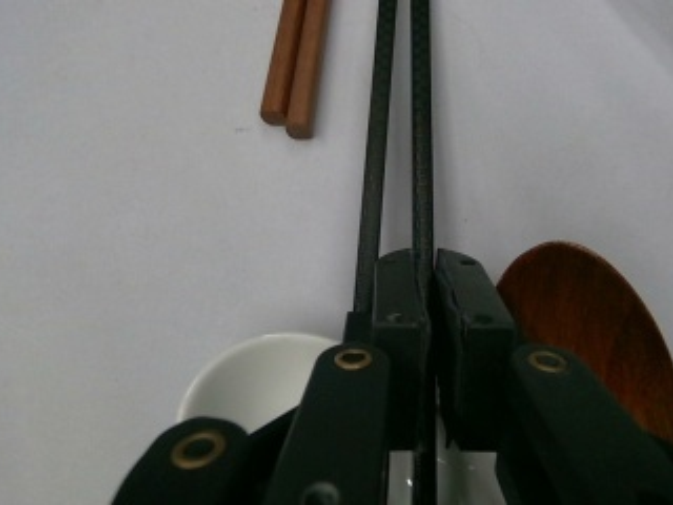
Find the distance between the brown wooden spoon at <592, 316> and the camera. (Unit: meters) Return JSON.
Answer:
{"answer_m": 0.091}
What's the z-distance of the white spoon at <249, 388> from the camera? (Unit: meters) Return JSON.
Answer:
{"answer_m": 0.100}
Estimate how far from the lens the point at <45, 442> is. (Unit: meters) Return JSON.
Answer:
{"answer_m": 0.119}
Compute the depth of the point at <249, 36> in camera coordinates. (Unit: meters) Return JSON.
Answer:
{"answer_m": 0.154}
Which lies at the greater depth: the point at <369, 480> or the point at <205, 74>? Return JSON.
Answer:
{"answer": "point at <205, 74>"}
